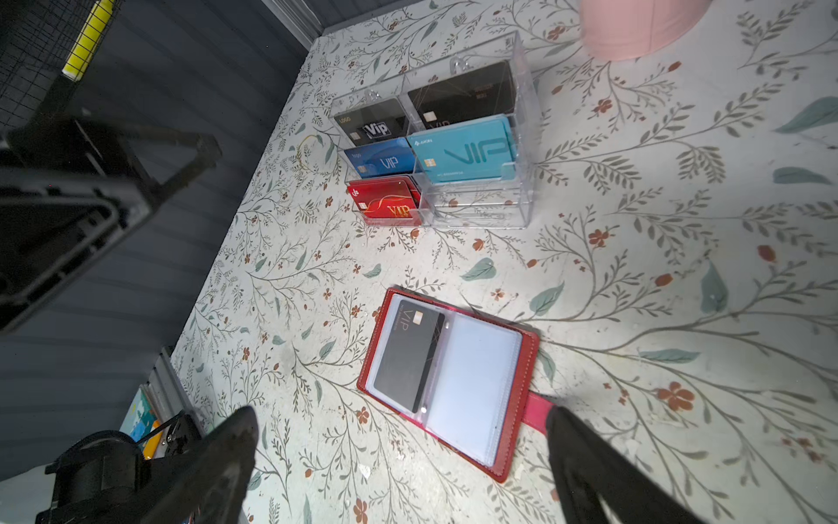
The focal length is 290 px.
Q1. In the camera image, with column numbers increasing leftward, does the teal VIP card near (461,151) have a larger or smaller column number than the gripper?
a) larger b) smaller
A1. b

Q2. Hit the pink cup sideways toward the nearest side edge of the frame. Which way is that, left or right?
a) right b) left
A2. a

Q3. If the pink cup were mistakenly moved to exactly where the teal VIP card near (461,151) is, would it shift to the right or left?
a) right b) left
A3. b

